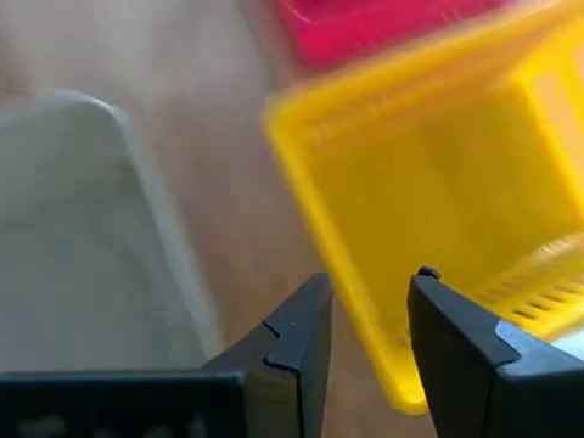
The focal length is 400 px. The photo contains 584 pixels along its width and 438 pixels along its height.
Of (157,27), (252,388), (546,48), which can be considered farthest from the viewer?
(157,27)

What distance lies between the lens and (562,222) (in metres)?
0.232

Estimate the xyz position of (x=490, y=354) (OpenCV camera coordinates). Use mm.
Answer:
(32, 22, 60)

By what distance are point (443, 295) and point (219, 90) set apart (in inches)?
7.87

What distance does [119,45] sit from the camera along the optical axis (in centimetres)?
24.5

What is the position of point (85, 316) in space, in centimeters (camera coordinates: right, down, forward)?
(-11.0, 5.3, 22.4)

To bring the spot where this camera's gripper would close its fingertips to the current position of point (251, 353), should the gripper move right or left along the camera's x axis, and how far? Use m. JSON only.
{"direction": "left", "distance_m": 0.029}

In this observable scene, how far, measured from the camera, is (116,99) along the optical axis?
24.1cm

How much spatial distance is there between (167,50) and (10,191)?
0.117m

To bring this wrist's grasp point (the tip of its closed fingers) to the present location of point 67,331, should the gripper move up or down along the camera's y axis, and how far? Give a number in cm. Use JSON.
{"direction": "down", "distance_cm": 4.1}

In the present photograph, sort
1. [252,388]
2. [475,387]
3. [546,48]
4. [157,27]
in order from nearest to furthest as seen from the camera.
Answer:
[252,388] < [475,387] < [546,48] < [157,27]

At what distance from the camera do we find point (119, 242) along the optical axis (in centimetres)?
23.0

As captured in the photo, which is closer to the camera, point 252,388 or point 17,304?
point 252,388

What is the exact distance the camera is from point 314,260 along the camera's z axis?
0.765ft

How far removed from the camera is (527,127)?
0.241 m

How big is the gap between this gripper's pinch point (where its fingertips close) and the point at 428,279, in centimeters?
1.6

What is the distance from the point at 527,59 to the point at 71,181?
0.892 feet

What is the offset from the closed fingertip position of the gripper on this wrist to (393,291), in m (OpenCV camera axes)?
(0.037, 0.023, 0.116)

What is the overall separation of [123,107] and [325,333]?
209 mm

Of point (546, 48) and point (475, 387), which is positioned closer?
point (475, 387)

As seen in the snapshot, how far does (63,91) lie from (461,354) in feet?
0.831

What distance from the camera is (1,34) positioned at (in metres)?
0.243

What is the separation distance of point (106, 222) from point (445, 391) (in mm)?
206

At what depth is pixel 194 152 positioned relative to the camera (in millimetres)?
239

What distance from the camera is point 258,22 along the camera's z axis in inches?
9.93

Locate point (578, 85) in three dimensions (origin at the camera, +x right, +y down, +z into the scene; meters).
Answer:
(0.164, -0.076, 0.209)

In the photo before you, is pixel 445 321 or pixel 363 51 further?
pixel 363 51
